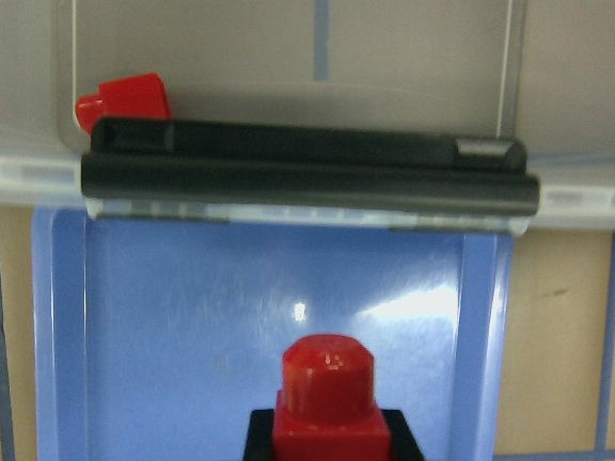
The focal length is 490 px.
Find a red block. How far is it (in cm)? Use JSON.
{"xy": [331, 434], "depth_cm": 13.0}
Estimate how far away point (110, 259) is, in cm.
35.8
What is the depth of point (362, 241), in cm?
37.0
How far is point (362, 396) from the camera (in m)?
0.14
